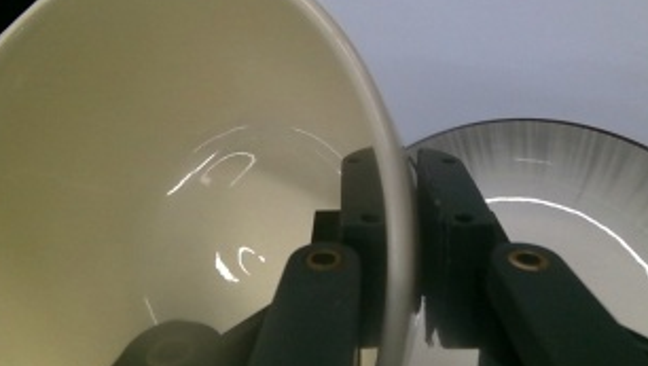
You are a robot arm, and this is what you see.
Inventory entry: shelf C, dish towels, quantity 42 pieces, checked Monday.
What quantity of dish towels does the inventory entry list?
42 pieces
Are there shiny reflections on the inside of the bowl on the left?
Yes, there are.
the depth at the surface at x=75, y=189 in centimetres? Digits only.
18.3
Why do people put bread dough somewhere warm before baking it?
Warmth helps the yeast make the dough rise.
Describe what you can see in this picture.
A dark gripper has its fingers on either side of the rim of a shiny cream-coloured bowl, with a greyish see-through dish to the right on a pale surface.
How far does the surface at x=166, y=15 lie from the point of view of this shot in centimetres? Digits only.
13.7
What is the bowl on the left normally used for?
Holding or serving food
